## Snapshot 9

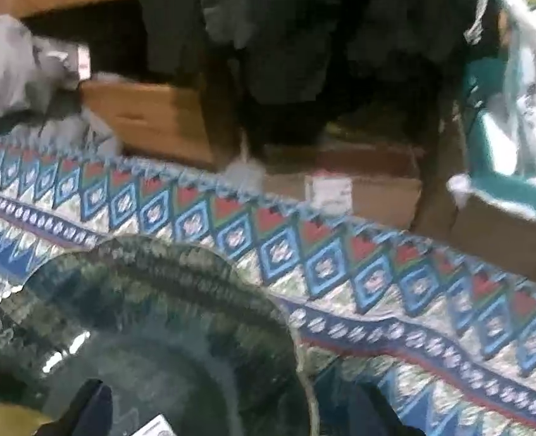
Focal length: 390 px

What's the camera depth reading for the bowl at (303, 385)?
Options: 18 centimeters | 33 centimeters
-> 18 centimeters
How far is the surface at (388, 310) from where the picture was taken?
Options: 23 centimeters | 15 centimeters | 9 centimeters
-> 23 centimeters
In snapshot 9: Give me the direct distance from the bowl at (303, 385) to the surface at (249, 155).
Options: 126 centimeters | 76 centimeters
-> 76 centimeters
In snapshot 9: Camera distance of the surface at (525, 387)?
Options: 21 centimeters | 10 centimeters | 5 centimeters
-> 21 centimeters
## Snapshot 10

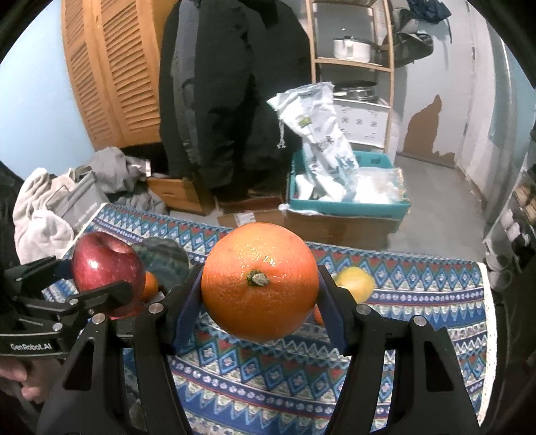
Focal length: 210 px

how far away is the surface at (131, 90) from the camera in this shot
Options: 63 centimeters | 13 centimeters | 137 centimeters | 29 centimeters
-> 63 centimeters
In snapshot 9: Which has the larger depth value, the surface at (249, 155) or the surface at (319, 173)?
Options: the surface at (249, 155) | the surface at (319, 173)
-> the surface at (249, 155)
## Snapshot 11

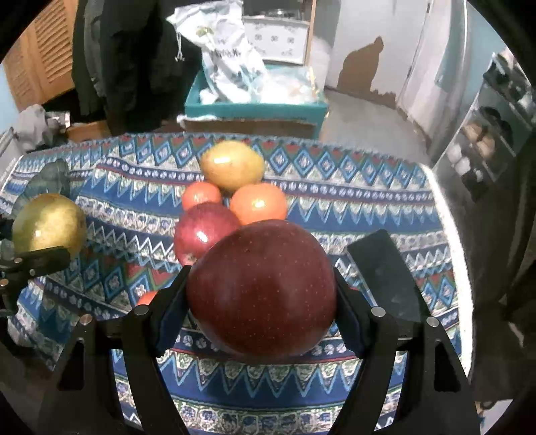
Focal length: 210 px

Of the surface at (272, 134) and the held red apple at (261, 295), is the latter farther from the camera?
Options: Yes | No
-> No
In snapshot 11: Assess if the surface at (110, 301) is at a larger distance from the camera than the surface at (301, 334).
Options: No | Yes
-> Yes
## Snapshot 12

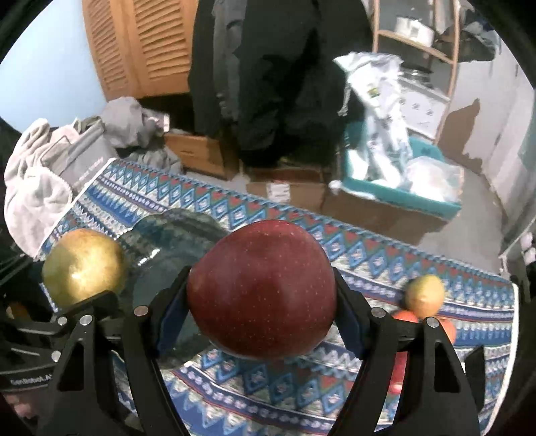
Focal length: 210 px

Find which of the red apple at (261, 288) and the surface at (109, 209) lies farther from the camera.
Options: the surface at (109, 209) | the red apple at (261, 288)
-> the surface at (109, 209)
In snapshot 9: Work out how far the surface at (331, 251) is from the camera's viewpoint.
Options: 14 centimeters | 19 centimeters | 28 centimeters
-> 28 centimeters
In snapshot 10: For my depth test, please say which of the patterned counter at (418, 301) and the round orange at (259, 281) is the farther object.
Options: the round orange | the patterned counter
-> the patterned counter
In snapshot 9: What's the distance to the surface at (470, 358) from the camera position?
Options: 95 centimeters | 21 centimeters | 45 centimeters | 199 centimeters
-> 21 centimeters
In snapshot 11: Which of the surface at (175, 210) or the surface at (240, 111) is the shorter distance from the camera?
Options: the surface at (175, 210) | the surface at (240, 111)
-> the surface at (175, 210)
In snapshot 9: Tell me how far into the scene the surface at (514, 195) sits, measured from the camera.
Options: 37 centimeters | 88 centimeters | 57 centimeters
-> 37 centimeters
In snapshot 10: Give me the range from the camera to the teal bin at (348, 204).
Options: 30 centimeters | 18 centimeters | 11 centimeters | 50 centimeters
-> 50 centimeters
